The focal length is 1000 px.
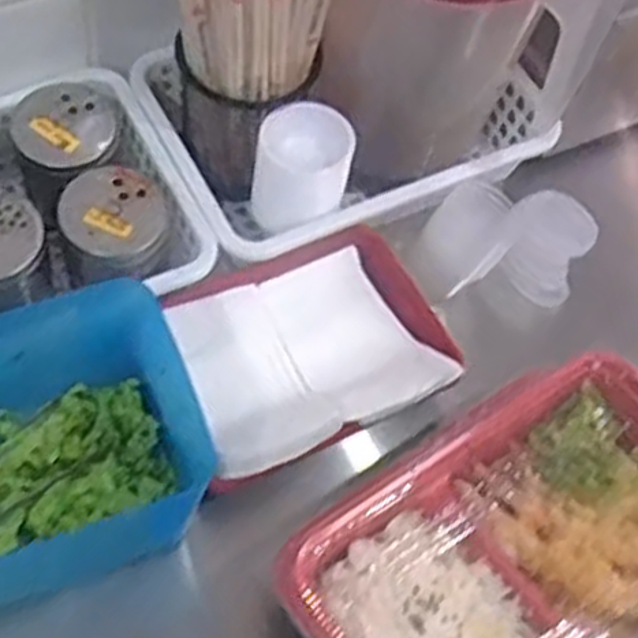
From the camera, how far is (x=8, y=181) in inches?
25.34

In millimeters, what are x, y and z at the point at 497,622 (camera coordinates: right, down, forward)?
(86, 145, 480)

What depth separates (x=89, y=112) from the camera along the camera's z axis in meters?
0.61

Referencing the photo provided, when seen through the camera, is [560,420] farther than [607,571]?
Yes

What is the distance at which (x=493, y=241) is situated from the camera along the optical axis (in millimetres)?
659

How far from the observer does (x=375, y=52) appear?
63.0 cm

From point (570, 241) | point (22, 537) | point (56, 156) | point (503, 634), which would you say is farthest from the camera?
point (570, 241)

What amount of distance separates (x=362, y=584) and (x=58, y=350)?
0.21 meters

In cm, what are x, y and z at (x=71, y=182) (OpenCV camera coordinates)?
(-14.4, -8.0, 57.8)

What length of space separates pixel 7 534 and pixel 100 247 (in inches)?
6.61

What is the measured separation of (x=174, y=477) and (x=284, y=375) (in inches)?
3.64

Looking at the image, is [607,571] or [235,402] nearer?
[607,571]

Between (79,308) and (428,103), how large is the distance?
11.08 inches

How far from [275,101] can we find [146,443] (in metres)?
0.22

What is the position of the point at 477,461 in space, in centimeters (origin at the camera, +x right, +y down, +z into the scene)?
(8.5, 7.6, 54.2)

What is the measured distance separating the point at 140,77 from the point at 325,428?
10.66 inches

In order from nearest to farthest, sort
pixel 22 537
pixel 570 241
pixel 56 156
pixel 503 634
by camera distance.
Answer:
1. pixel 503 634
2. pixel 22 537
3. pixel 56 156
4. pixel 570 241

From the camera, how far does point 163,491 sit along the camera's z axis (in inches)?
21.46

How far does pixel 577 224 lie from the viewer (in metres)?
0.66

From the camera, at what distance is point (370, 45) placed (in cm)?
62.6

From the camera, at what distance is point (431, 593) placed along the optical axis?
1.554ft

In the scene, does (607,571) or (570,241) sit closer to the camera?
(607,571)

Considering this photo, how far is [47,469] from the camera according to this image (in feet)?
1.82
